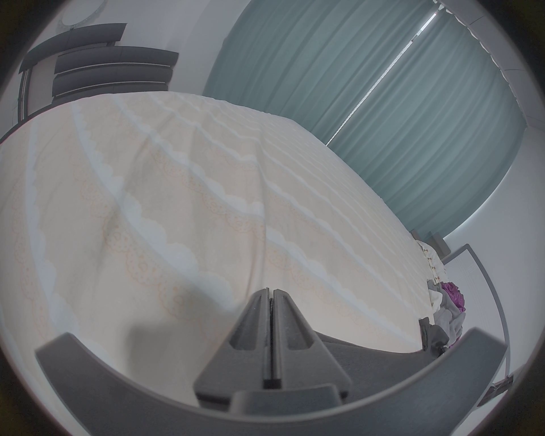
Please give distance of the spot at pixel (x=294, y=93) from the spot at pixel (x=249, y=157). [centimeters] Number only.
145.3

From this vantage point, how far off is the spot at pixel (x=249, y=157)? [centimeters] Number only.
20.6

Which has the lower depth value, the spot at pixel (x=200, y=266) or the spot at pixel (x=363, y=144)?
spot at pixel (x=200, y=266)

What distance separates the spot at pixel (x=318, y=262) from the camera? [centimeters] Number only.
14.8

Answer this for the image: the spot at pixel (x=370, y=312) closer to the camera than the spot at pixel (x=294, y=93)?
yep

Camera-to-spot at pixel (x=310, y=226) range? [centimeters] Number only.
18.1

